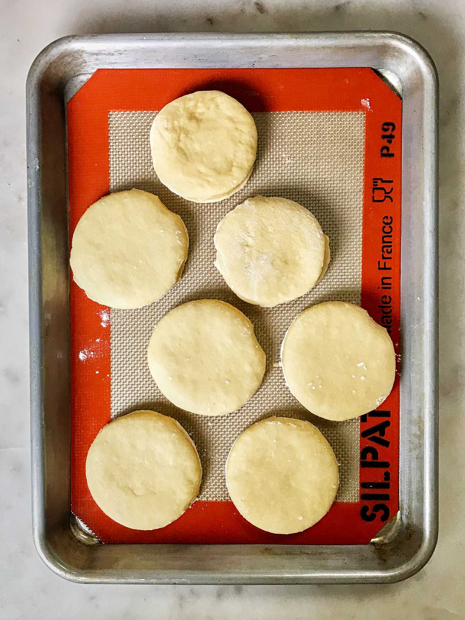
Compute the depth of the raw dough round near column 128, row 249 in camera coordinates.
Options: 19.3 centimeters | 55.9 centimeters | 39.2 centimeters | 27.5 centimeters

39.2 centimeters

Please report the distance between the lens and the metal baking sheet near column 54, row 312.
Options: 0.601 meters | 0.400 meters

0.400 meters

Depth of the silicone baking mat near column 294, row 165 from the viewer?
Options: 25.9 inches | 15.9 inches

15.9 inches

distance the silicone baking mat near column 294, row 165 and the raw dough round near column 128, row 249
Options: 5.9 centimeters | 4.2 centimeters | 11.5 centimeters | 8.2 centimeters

11.5 centimeters

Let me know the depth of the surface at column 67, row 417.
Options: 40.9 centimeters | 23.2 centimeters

40.9 centimeters

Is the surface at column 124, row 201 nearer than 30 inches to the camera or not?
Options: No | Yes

Yes

